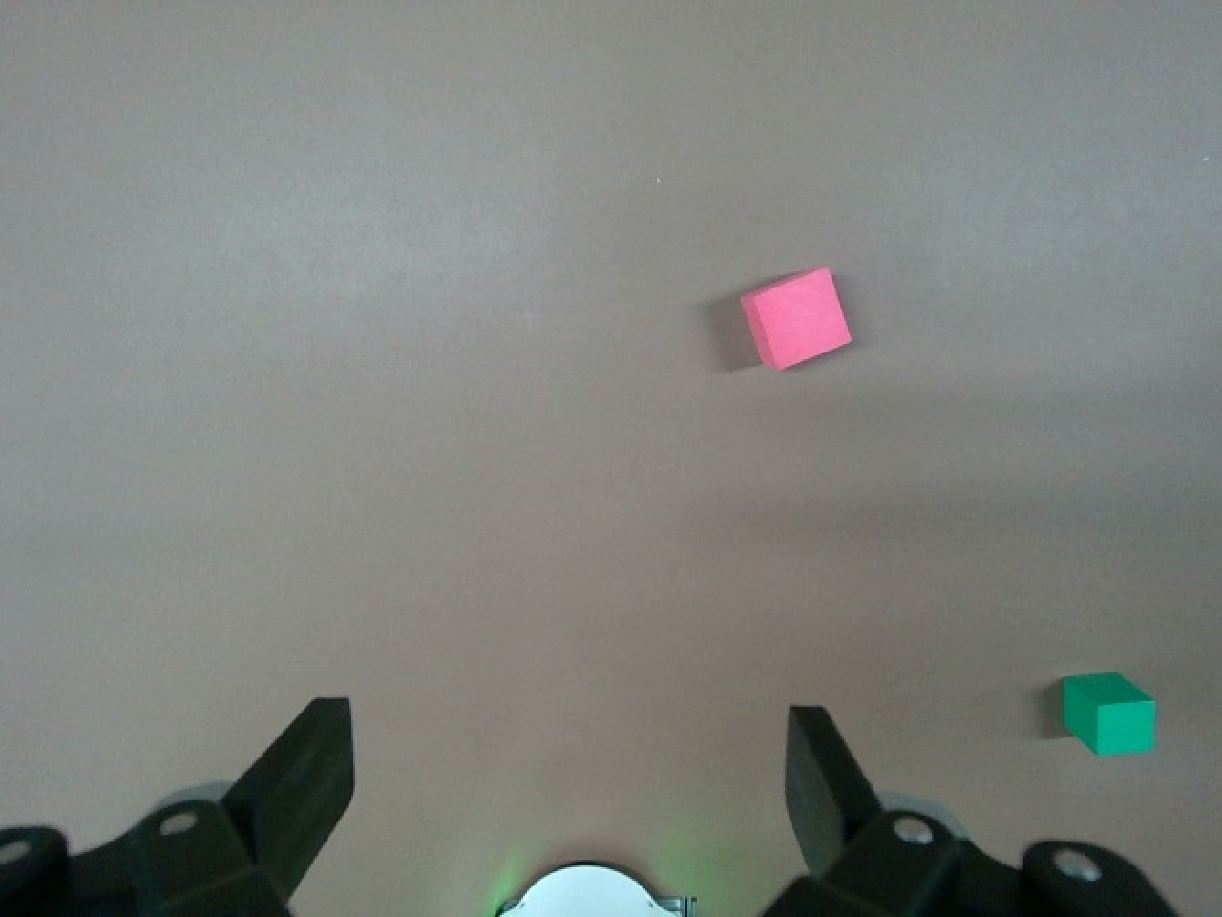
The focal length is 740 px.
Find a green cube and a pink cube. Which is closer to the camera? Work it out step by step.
Green cube: at (1110, 711), depth ≈ 62.8 cm
Pink cube: at (795, 316), depth ≈ 54.9 cm
Depths: 54.9 < 62.8
Closer to the camera: pink cube
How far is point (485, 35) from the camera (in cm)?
56.1
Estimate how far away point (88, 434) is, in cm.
62.8
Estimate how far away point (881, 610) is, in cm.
65.9
